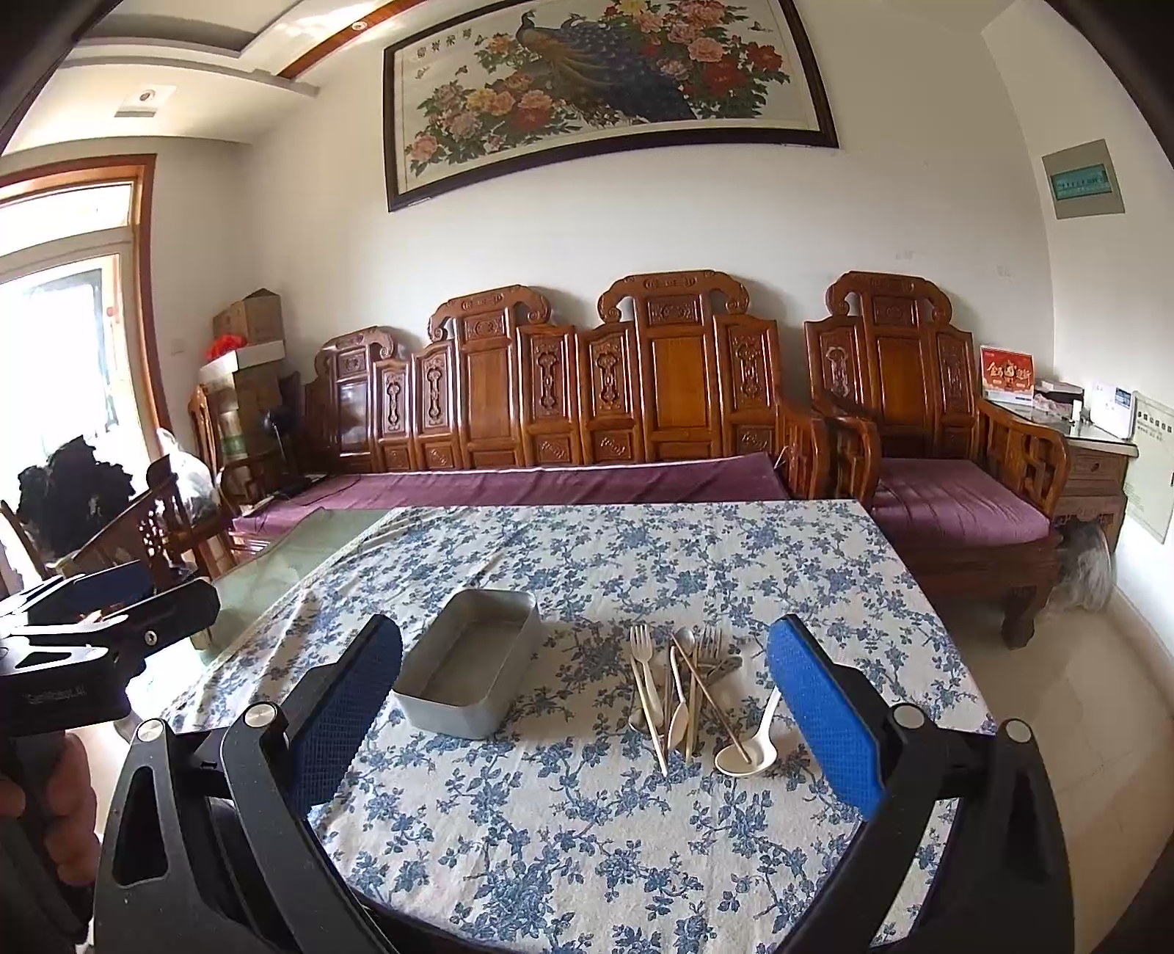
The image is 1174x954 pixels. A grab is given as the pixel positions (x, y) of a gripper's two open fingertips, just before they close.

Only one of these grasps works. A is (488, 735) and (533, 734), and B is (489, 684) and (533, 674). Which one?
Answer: B

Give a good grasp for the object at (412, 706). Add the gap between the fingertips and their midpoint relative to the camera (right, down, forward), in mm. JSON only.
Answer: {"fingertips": [[487, 682], [523, 707]], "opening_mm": 61, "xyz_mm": [-85, 213, 445]}

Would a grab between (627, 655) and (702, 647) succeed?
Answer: No

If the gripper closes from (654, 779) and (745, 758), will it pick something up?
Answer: No

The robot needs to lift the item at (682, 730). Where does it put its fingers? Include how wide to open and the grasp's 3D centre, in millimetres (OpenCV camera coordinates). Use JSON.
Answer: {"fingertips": [[633, 702], [717, 691]], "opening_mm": 90, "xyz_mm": [97, 214, 439]}

